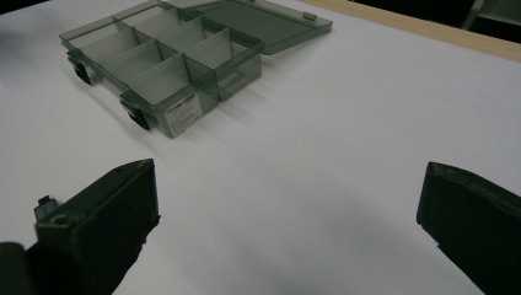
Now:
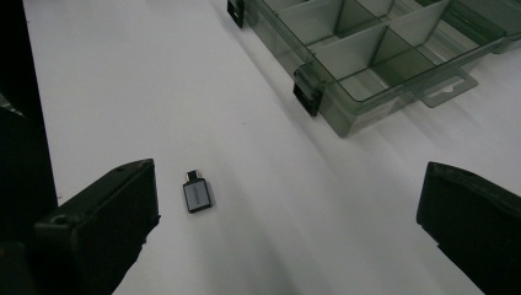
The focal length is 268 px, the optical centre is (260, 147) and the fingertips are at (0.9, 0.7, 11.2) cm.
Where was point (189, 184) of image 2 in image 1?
[40, 207]
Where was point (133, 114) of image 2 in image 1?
out of view
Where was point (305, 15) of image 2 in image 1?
[129, 62]
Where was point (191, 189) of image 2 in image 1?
[41, 210]
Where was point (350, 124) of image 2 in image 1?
[167, 125]
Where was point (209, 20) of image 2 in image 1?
[63, 84]
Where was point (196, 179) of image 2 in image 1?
[48, 201]
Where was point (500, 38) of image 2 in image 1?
[256, 44]
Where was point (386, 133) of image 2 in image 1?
[206, 126]
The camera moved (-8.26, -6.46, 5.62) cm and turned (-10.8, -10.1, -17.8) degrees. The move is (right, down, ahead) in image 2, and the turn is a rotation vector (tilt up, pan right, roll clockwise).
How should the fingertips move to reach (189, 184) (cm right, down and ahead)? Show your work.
Match in image 1: (40, 207)
Lens distortion: small
With the camera's turn undone = (40, 207) rotated by (10.8, 10.1, 17.8) degrees = (110, 98)
Shift in y = 98 - 184 = -86 px
Pixels from centre = 98 - 147 = -49 px
Depth = (focal length * move down - pixels from centre * move ahead) / shift = (268 * (-6.46) - (-49) * 5.62) / (-86) = (-1731.28 - (-275.38)) / (-86) = -1455.9 / (-86) = 16.9 cm
Right of the camera = (x - centre x) * depth / focal length = (189 - 260) * 16.9 / 268 = -4.5 cm
Down from the camera = (y - centre y) * depth / focal length = (184 - 147) * 16.9 / 268 = 2.3 cm
From the fingertips = (right, down, depth) - fingertips = (-4.5, 2.3, 16.9) - (0.9, 0.7, 11.2) = (-5.4, 1.6, 5.7) cm
Between the fingers? no
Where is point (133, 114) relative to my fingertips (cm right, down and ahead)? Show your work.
Match in image 1: out of view, so can't triangulate
Estimated depth ≈ 20.3 cm
Right of the camera = (x - centre x) * depth / focal length = (133 - 260) * 20.3 / 268 = -9.6 cm
Down from the camera = (y - centre y) * depth / focal length = (114 - 147) * 20.3 / 268 = -2.5 cm
From the fingertips = (right, down, depth) - fingertips = (-9.6, -2.5, 20.3) - (0.9, 0.7, 11.2) = (-10.5, -3.2, 9.1) cm
Between the fingers? no
